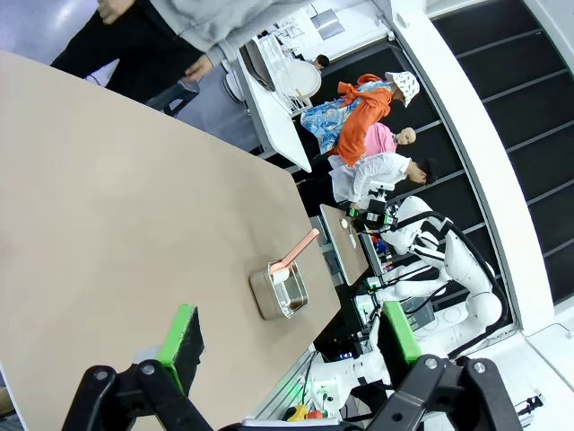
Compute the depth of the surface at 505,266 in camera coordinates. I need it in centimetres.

approximately 335 centimetres

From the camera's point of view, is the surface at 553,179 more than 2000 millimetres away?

yes

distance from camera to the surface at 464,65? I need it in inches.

approximately 130 inches

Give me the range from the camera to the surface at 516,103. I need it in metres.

approximately 3.10 metres

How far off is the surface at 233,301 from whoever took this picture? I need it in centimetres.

approximately 60 centimetres

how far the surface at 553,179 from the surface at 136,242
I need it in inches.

approximately 171 inches

